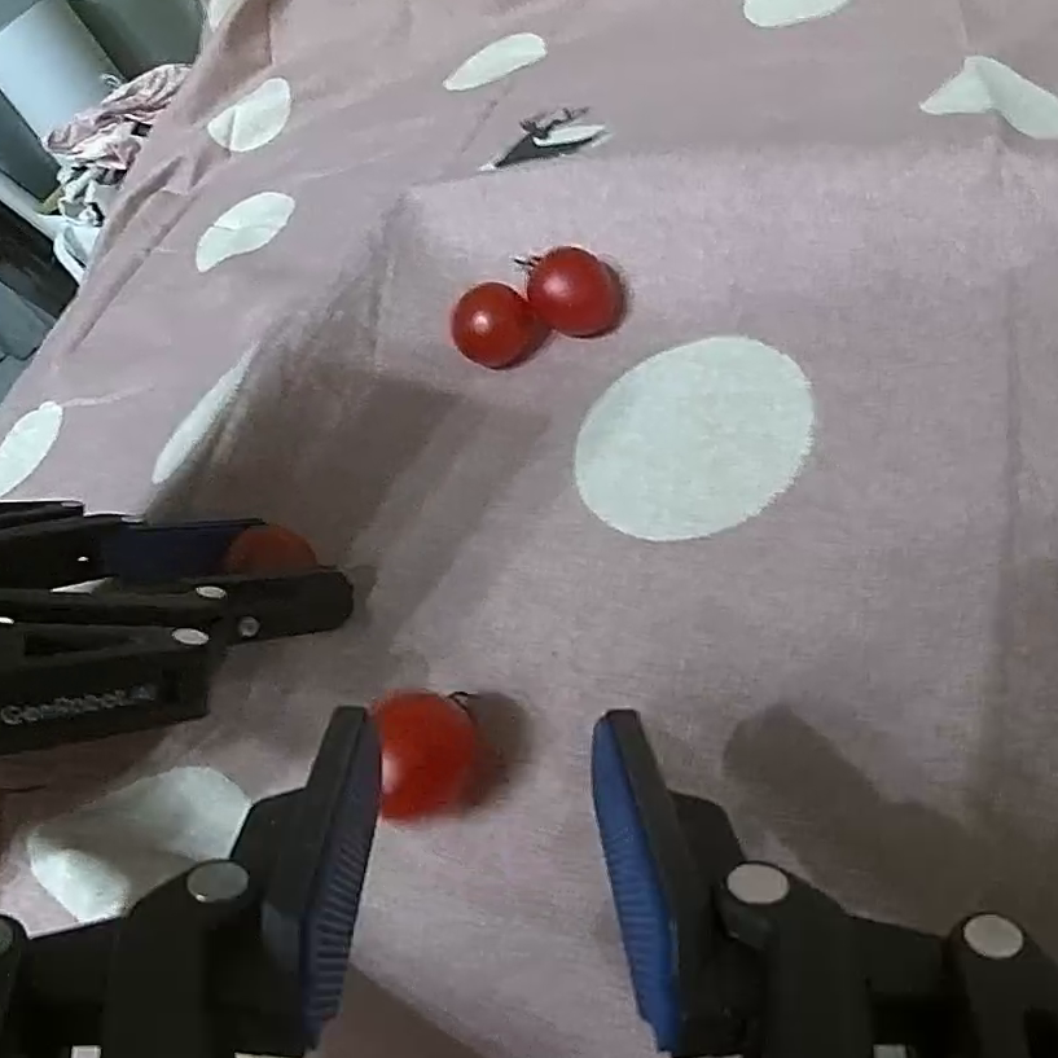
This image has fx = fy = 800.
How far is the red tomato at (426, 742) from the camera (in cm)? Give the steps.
True size ≈ 2.6 cm
Endpoints: (422, 691), (433, 812)
Size in the image = sqrt((433 - 422)^2 + (812 - 691)^2) = 121 px
Distance from the camera = focal length * true size / size in the image = 800 * 2.6 / 121 = 17.2 cm
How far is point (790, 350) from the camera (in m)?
0.208
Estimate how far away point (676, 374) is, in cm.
22.5
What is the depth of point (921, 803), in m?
0.119
